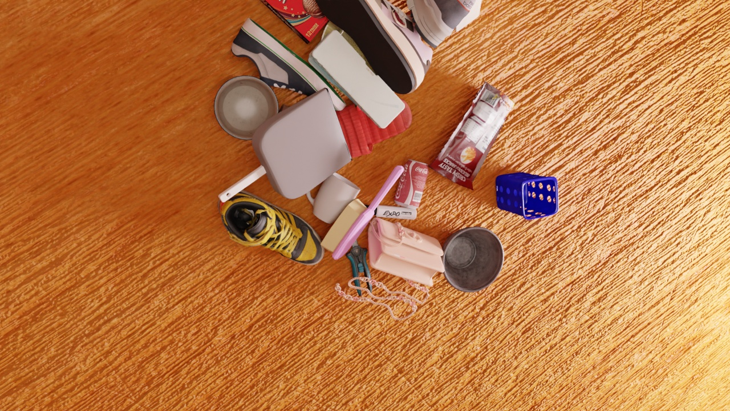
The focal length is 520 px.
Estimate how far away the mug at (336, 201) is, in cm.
105.1
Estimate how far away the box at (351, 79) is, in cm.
98.5
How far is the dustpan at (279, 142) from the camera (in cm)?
94.4
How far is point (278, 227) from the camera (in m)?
0.960
